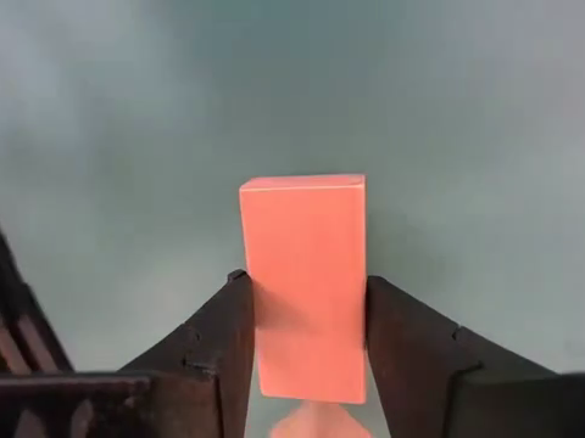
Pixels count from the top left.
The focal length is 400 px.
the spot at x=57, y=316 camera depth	6.0 in.
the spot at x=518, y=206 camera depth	4.3 in.
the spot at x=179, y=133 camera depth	4.8 in.
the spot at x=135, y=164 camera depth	5.0 in.
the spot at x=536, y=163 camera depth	4.1 in.
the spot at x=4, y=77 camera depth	5.0 in.
